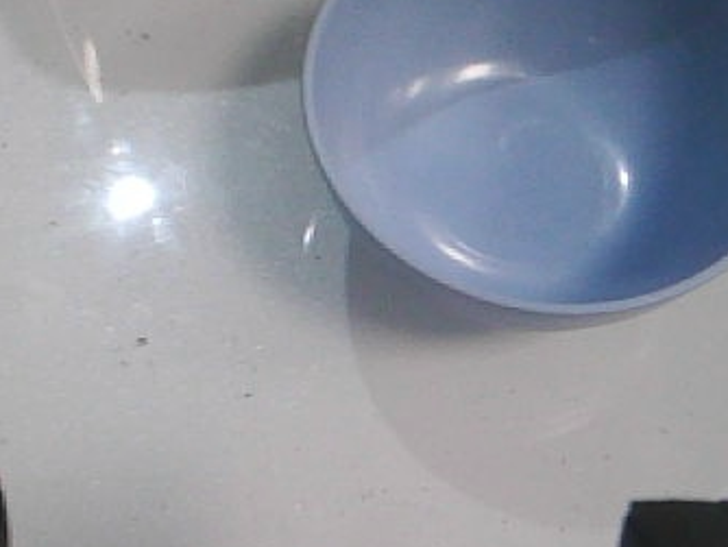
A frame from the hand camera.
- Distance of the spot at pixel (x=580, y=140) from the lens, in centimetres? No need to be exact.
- 34 centimetres
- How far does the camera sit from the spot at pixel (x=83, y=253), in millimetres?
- 322 millimetres
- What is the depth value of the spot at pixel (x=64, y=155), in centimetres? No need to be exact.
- 34 centimetres
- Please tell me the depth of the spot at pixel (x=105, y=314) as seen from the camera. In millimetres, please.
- 314 millimetres
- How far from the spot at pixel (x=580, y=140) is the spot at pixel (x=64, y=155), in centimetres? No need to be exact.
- 16 centimetres
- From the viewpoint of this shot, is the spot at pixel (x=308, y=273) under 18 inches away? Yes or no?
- Yes
